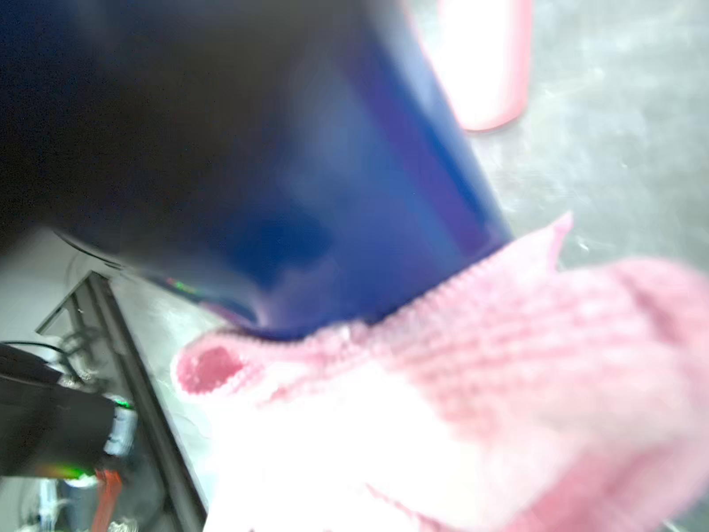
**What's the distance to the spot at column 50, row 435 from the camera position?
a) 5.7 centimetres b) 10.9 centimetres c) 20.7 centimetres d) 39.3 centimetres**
c) 20.7 centimetres

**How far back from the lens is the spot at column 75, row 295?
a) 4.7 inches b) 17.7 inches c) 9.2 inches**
b) 17.7 inches

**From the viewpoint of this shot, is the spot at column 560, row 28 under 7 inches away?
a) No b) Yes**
a) No

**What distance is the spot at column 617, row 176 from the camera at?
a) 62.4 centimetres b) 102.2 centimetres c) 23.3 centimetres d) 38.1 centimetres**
c) 23.3 centimetres

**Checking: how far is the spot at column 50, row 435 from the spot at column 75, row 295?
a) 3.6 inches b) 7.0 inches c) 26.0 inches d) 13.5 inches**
d) 13.5 inches

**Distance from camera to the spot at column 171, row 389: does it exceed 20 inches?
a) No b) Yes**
a) No

